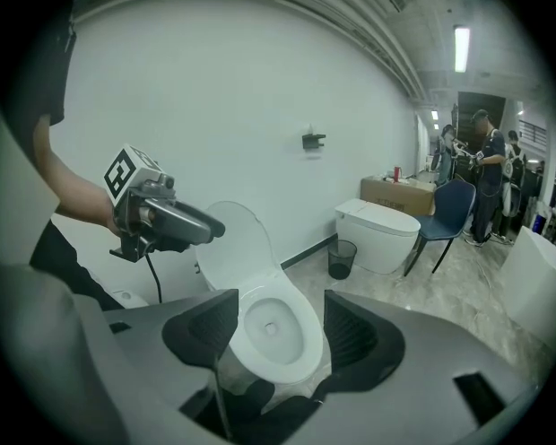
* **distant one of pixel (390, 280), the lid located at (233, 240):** Pixel (390, 280)
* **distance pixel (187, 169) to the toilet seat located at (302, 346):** 98 centimeters
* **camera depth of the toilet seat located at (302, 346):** 37 centimeters
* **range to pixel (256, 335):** 59 centimeters
